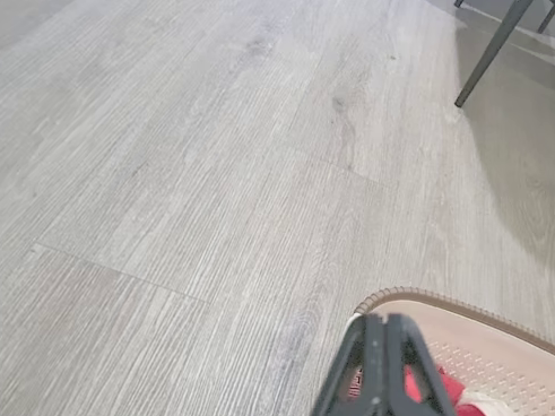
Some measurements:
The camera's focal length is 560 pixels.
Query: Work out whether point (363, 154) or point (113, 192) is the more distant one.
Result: Point (363, 154)
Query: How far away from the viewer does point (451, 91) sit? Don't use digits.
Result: One hundred nine centimetres
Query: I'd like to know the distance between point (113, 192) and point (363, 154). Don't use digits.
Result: Thirty-seven centimetres
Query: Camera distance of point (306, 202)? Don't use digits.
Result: Seventy-six centimetres
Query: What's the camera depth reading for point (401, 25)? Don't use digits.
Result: One hundred twenty-two centimetres
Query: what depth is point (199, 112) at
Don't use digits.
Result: Eighty-four centimetres
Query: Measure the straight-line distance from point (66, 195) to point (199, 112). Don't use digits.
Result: Twenty-four centimetres
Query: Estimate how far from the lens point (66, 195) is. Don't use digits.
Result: Sixty-eight centimetres
